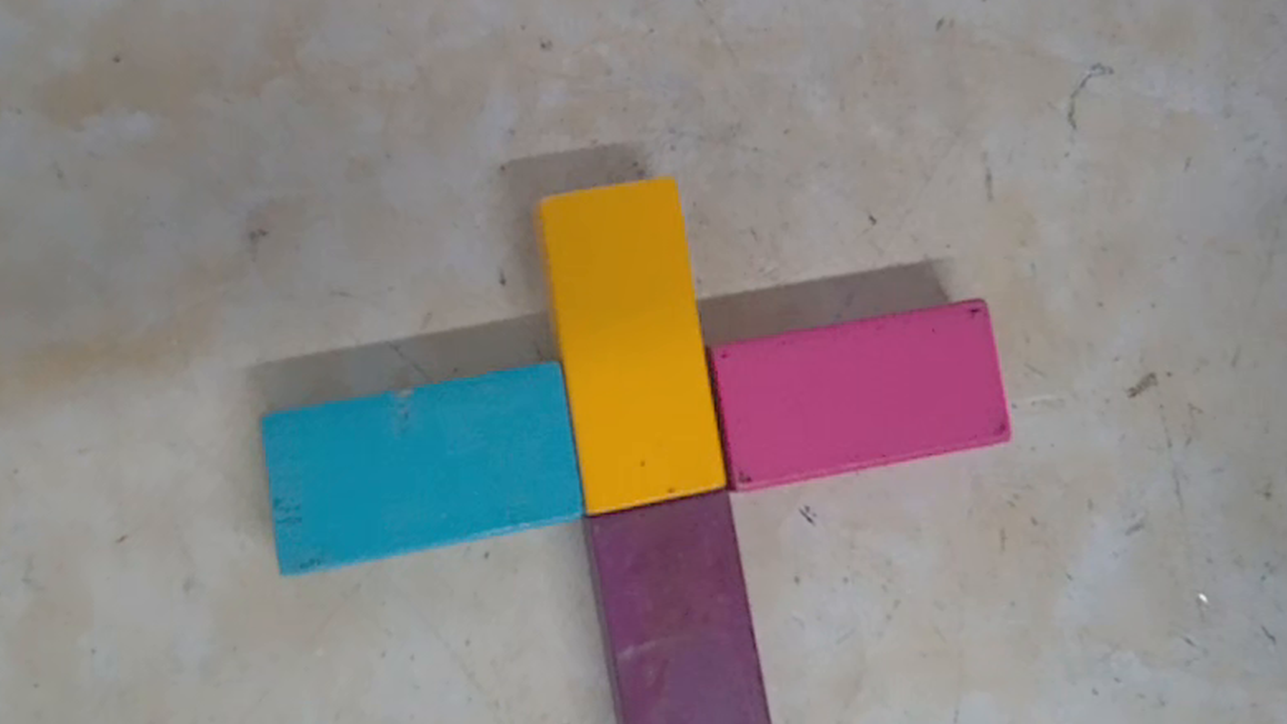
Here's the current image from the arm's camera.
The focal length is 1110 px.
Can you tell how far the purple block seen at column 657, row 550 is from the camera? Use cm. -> 22 centimeters.
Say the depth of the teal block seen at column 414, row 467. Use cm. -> 21 centimeters.
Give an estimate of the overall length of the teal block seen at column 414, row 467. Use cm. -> 6 centimeters.
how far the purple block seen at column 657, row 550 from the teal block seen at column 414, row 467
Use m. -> 0.05 meters.
